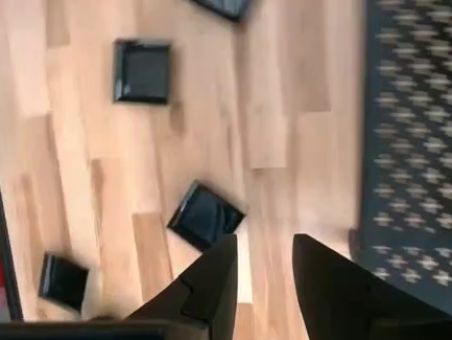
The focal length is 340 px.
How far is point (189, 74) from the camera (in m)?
0.339
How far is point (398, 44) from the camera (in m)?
0.169
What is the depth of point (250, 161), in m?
0.337
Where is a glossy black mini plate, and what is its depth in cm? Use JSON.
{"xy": [206, 219], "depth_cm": 34.8}
